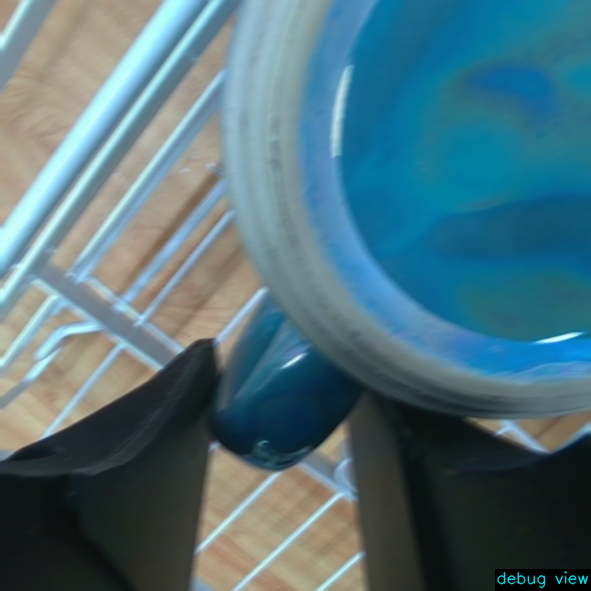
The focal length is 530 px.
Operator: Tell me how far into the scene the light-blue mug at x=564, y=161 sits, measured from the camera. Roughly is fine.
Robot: about 7 centimeters
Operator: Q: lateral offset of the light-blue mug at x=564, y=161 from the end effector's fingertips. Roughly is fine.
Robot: 4 centimeters right
